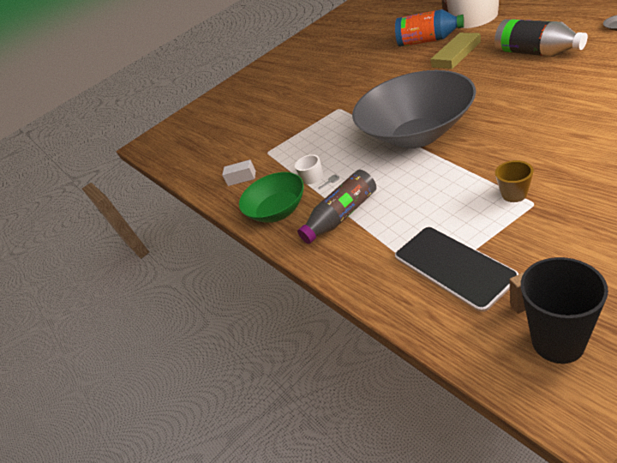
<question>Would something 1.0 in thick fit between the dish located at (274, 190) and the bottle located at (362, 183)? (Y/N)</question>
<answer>Y</answer>
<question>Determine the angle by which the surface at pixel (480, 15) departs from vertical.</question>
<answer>6 deg</answer>
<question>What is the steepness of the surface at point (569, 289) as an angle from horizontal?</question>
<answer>83 deg</answer>
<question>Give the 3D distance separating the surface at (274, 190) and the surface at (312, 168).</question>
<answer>3.5 in</answer>
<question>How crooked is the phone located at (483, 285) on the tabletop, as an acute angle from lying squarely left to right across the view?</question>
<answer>53 deg</answer>
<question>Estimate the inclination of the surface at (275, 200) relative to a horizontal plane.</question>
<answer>0 deg</answer>
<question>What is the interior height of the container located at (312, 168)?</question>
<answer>1.2 in</answer>
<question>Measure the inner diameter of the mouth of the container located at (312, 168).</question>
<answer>1.7 in</answer>
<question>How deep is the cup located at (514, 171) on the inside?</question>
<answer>1.5 in</answer>
